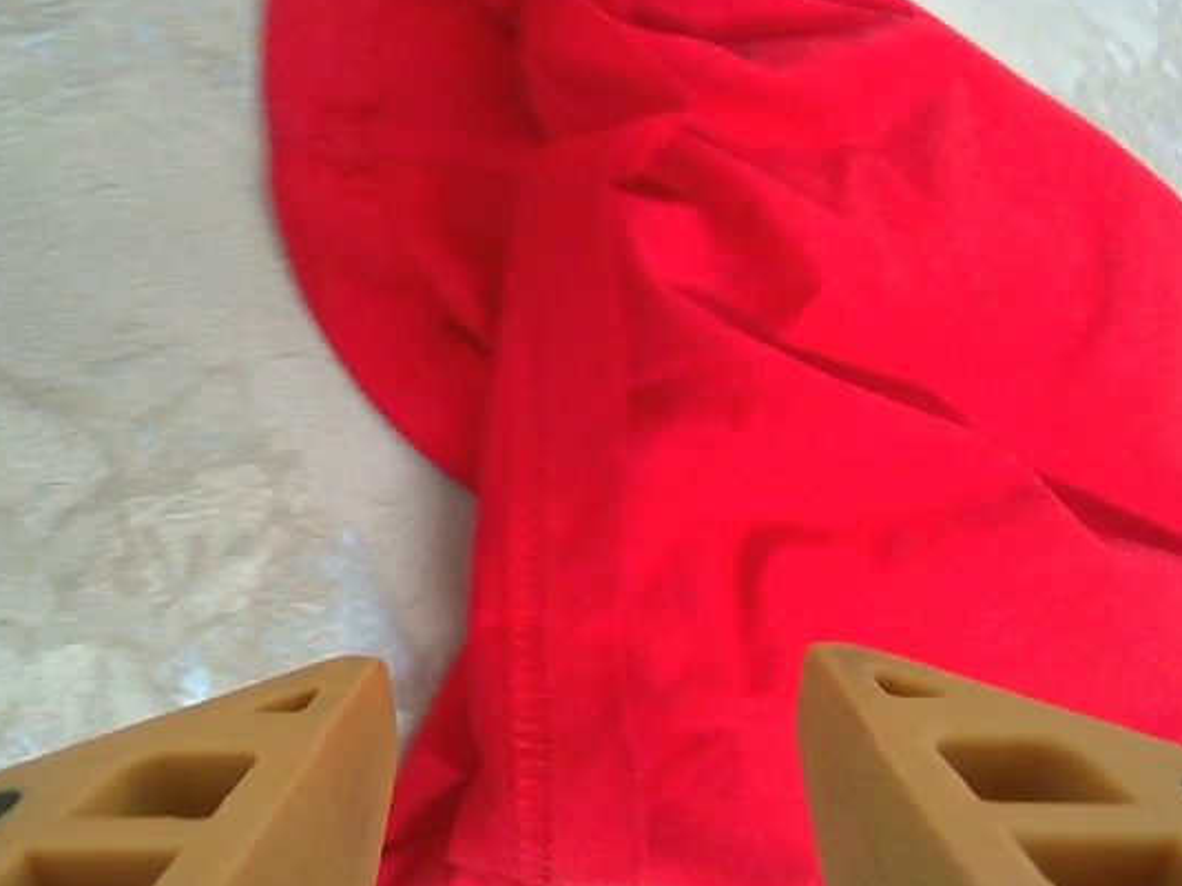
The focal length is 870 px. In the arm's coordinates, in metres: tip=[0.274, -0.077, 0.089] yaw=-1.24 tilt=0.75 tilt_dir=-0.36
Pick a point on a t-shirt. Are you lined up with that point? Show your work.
T-shirt: pixel (813, 357)
Going straight down, the gripper lands at: (380, 593)
Offset right in the picture ~ 0.081 m
Offset up in the picture ~ 0.046 m
Picture right, in the arm's axes = (cos(yaw), sin(yaw)) = (cos(-1.24), sin(-1.24)) = (0.325, -0.946)
Picture up, in the arm's axes = (-sin(yaw), cos(yaw)) = (0.946, 0.325)
Move = offset right * picture right + offset up * picture up = 0.081 * (0.325, -0.946) + 0.046 * (0.946, 0.325) = (0.070, -0.062) m
Goal = tip + move = (0.274, -0.077) + (0.070, -0.062) = (0.344, -0.139) m
Distance to move = sqrt(0.070**2 + (-0.062)**2) = 0.094 m
Lined up (within 0.02 m)? 0.094 >= 0.02, so no
